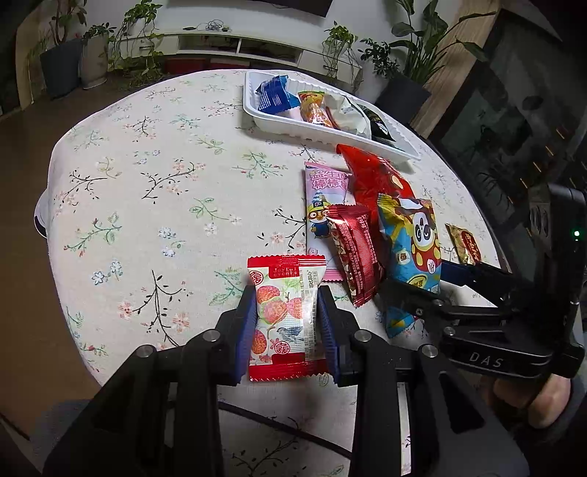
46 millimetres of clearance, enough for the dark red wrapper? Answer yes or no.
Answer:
Yes.
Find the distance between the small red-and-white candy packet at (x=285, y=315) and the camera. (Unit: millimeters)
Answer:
Roughly 111 millimetres.
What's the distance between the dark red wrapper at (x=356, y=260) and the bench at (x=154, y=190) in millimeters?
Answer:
Roughly 181 millimetres.
